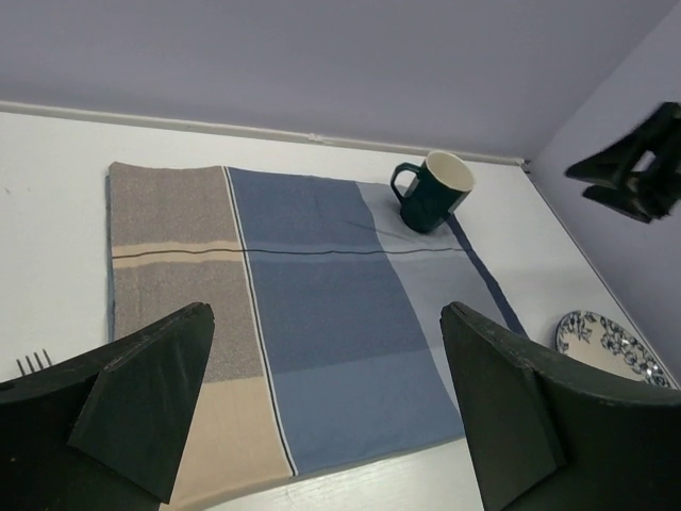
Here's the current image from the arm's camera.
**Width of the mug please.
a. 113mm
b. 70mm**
a.

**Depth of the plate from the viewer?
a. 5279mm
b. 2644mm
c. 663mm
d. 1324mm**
c.

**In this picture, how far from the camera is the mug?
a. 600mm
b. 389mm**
a.

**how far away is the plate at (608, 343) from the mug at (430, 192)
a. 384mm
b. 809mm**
a.

